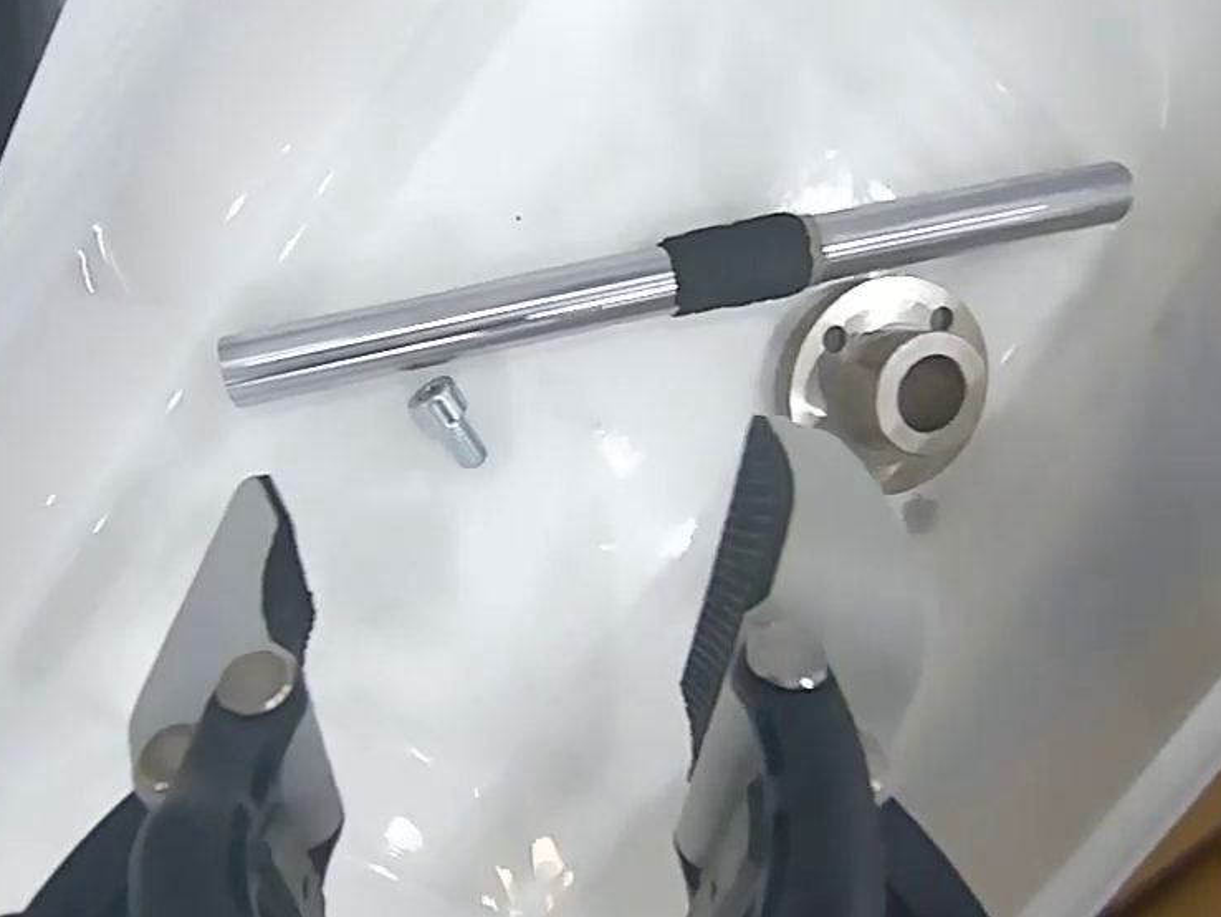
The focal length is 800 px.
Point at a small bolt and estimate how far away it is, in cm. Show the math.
Position in the image: (445, 424)
Opposite edges: (427, 384), (469, 469)
Apparent size = √((469 - 427)² + (469 - 384)²) = 95 px
Real size ≈ 2.4 cm
Distance from the camera = focal length · real size / apparent size = 800 · 2.4 / 95 = 20.2 cm
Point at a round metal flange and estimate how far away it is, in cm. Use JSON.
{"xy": [894, 379], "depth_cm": 18.5}
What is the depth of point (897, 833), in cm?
7.7
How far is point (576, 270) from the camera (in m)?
0.191
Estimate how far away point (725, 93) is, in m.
0.194
